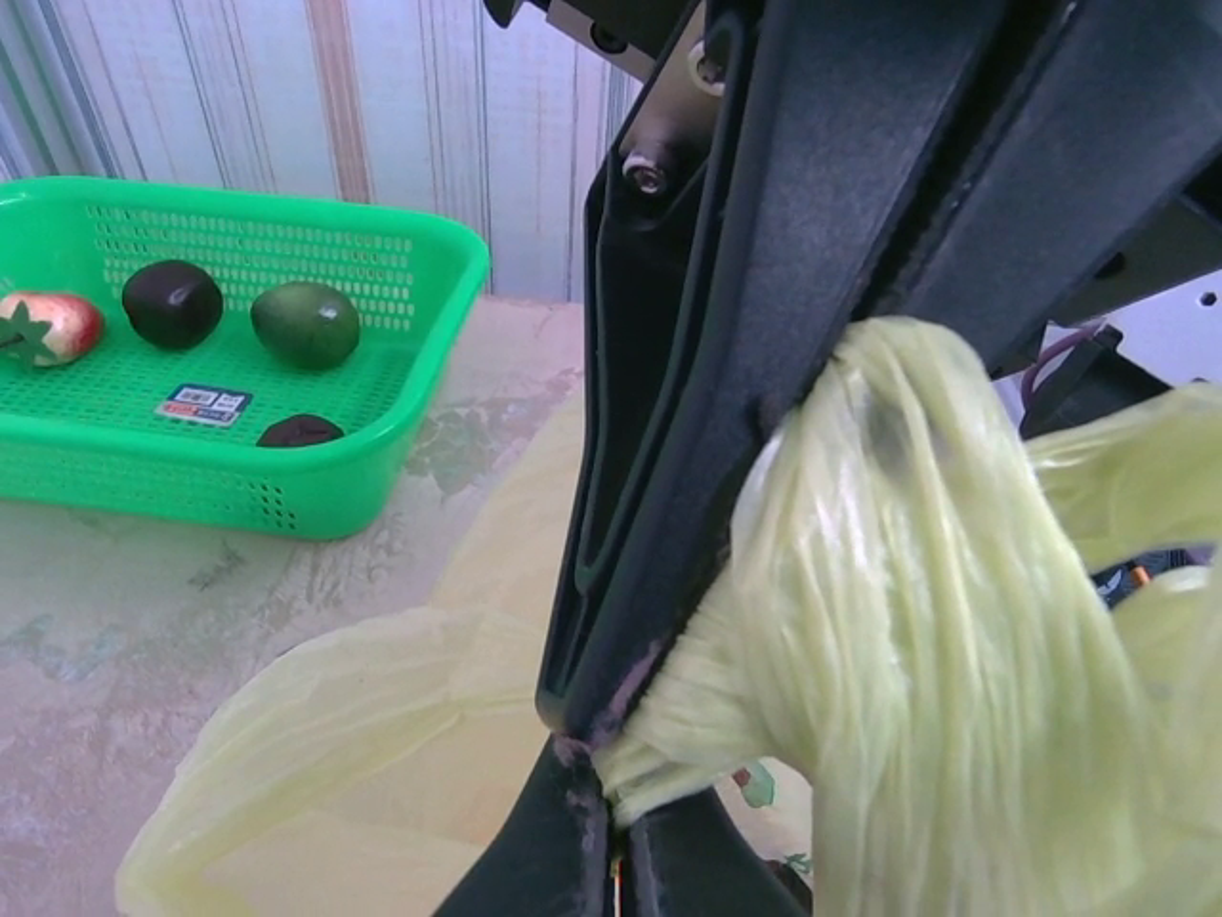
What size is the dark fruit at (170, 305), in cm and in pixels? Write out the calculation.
Physical span: about 6.3 cm
Edge pixels: (140, 335), (204, 272)
Span in the image = sqrt((204 - 140)^2 + (335 - 272)^2) = 90 px
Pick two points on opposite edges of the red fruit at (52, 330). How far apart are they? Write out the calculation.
Physical span: about 4.8 cm
Edge pixels: (52, 293), (52, 363)
Span in the image = 363 - 293 = 70 px
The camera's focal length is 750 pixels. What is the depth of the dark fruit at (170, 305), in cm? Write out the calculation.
Distance from the camera = focal length * physical span / span in the image = 750 * 6.3 / 90 = 52.5 cm
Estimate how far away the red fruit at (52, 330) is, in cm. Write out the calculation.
Distance from the camera = focal length * physical span / span in the image = 750 * 4.8 / 70 = 51.4 cm
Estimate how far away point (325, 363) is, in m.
0.53
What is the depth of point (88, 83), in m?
0.61
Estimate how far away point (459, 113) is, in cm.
60.4
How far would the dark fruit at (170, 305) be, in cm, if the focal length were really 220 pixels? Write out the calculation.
Distance from the camera = focal length * physical span / span in the image = 220 * 6.3 / 90 = 15.4 cm
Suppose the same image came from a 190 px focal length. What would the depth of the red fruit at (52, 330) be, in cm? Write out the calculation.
Distance from the camera = focal length * physical span / span in the image = 190 * 4.8 / 70 = 13.0 cm
